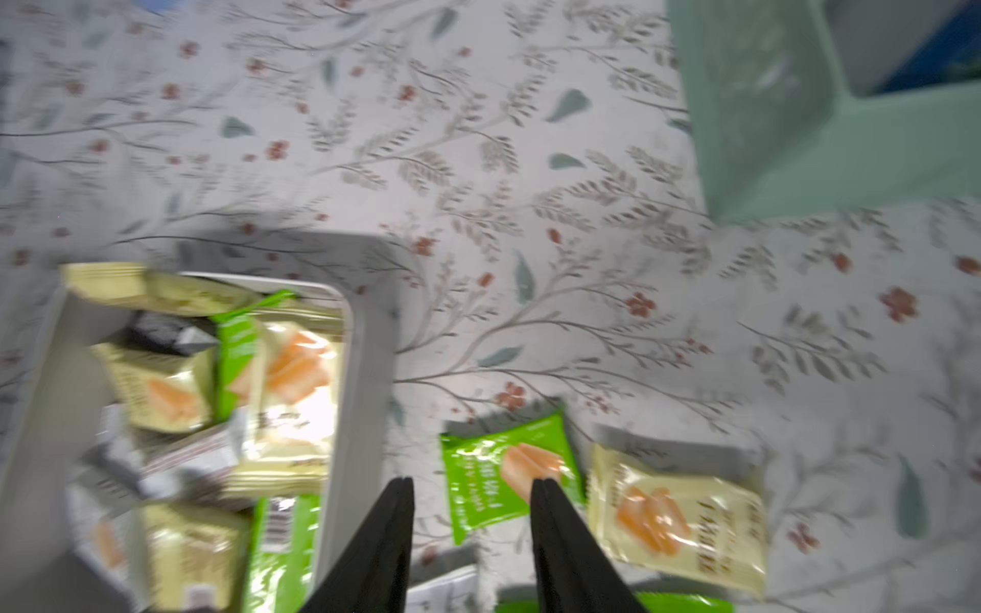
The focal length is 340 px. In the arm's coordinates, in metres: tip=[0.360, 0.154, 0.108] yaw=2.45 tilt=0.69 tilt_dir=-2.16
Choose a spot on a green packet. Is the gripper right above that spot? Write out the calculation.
Green packet: at (499, 477)
Spot straight below the gripper: (492, 440)
Error right in the picture ≈ 0.003 m
Error up in the picture ≈ -0.018 m
Picture right, in the arm's axes = (cos(yaw), sin(yaw)) = (cos(2.45), sin(2.45)) = (-0.770, 0.638)
Picture up, in the arm's axes = (-sin(yaw), cos(yaw)) = (-0.638, -0.770)
Move = error right · picture right + error up · picture up = 0.003 · (-0.770, 0.638) + (-0.018) · (-0.638, -0.770) = (0.009, 0.016) m
New position = tip + move = (0.360, 0.154) + (0.009, 0.016) = (0.369, 0.170) m
Length of the move = √(0.009² + 0.016²) = 0.018 m
Lined up (within 0.02 m)? 0.018 < 0.02, so yes
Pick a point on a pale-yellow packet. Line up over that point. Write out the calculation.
Pale-yellow packet: at (679, 514)
Spot straight below the gripper: (492, 440)
Error right in the picture ≈ 0.092 m
Error up in the picture ≈ -0.030 m
Picture right, in the arm's axes = (cos(yaw), sin(yaw)) = (cos(2.45), sin(2.45)) = (-0.770, 0.638)
Picture up, in the arm's axes = (-sin(yaw), cos(yaw)) = (-0.638, -0.770)
Move = error right · picture right + error up · picture up = 0.092 · (-0.770, 0.638) + (-0.030) · (-0.638, -0.770) = (-0.052, 0.082) m
New position = tip + move = (0.360, 0.154) + (-0.052, 0.082) = (0.308, 0.236) m
Length of the move = √((-0.052)² + 0.082²) = 0.097 m
Lined up already (within 0.02 m)? 0.097 ≥ 0.02, so no
